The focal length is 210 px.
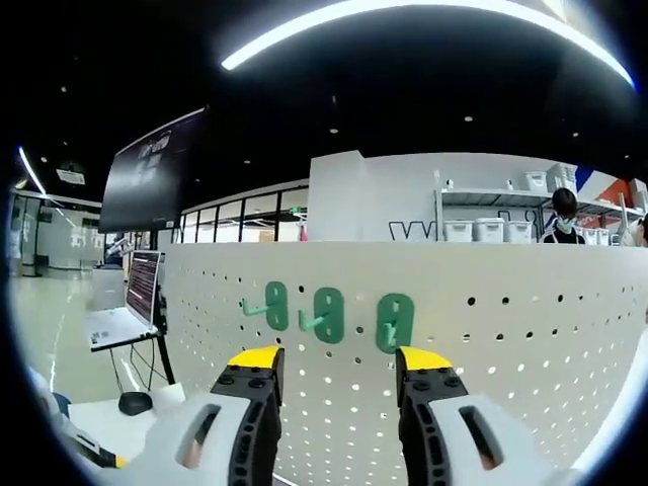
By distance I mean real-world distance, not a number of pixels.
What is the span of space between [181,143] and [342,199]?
2.37 m

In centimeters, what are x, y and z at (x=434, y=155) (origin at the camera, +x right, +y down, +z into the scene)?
(127.9, -121.8, 238.3)

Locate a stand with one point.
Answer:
(165, 358)

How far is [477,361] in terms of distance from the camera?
0.11m

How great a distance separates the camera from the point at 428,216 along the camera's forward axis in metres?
2.39

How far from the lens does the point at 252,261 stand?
0.641 ft

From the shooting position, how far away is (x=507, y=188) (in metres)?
1.60

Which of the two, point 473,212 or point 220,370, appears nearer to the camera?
point 220,370

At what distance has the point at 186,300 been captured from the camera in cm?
25.8

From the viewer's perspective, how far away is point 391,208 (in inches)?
101.74

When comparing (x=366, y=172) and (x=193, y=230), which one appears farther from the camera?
(x=193, y=230)

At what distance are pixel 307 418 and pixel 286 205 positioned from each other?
12.491ft

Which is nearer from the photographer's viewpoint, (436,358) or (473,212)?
(436,358)

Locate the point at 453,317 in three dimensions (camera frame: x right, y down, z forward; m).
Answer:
(0.077, 0.045, 0.122)

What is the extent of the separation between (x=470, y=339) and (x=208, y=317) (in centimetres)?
28.1

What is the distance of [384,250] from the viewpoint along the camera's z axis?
14.5 cm

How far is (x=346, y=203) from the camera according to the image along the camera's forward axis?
8.844 feet

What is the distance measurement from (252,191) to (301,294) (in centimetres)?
436.9
